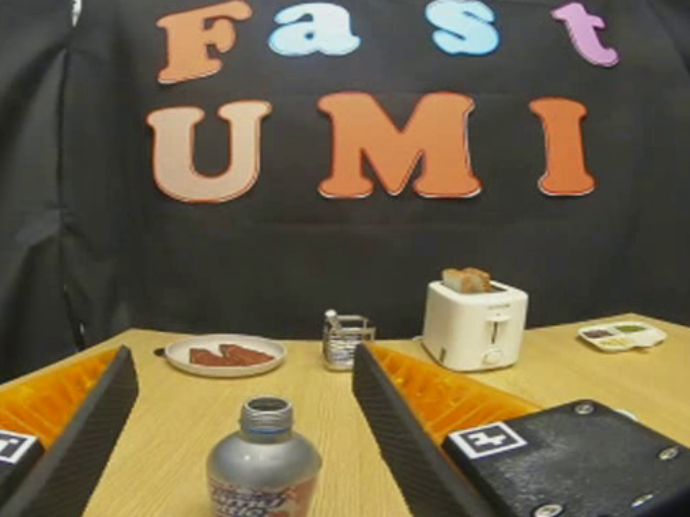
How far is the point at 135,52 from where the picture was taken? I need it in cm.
95.2 cm.
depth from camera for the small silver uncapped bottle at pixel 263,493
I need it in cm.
23.8 cm.
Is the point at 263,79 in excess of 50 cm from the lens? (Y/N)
Y.
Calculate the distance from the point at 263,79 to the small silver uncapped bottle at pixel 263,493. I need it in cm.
96.1 cm.
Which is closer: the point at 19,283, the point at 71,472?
The point at 71,472.
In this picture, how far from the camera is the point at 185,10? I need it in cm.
93.7 cm.
